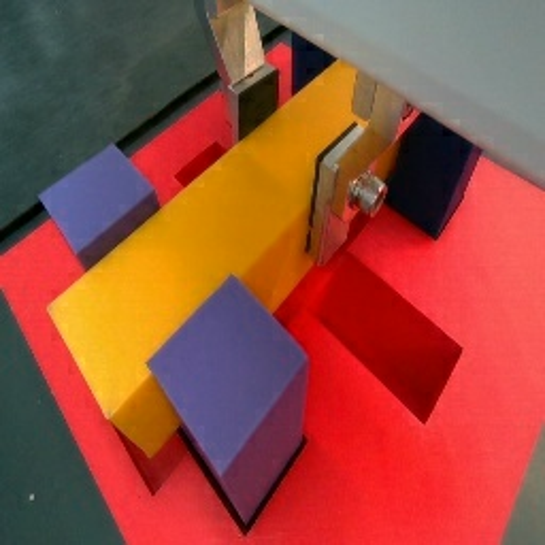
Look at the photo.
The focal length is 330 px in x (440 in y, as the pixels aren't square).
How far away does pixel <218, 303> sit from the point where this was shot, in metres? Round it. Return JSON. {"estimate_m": 0.09}
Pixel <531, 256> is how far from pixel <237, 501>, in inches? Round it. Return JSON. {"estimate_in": 7}
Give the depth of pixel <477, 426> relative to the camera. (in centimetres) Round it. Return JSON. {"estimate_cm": 13}
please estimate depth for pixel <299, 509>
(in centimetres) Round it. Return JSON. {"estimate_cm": 12}
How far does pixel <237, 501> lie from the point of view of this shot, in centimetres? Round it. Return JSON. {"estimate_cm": 9}
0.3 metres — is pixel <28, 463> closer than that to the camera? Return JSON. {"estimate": true}
